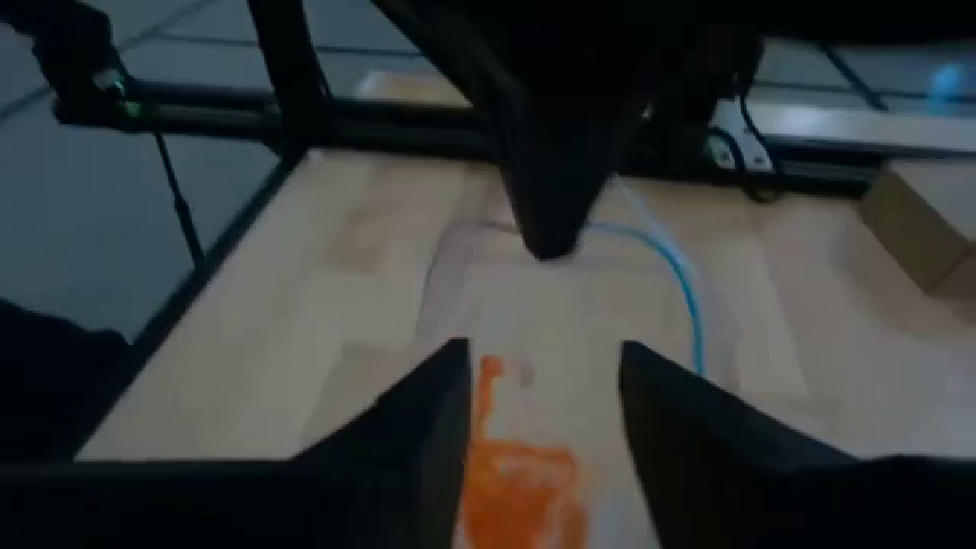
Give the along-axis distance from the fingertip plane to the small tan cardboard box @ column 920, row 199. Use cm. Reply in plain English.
I'd say 27.8 centimetres.

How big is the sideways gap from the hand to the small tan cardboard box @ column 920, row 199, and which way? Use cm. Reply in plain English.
About 31.8 centimetres to the right.

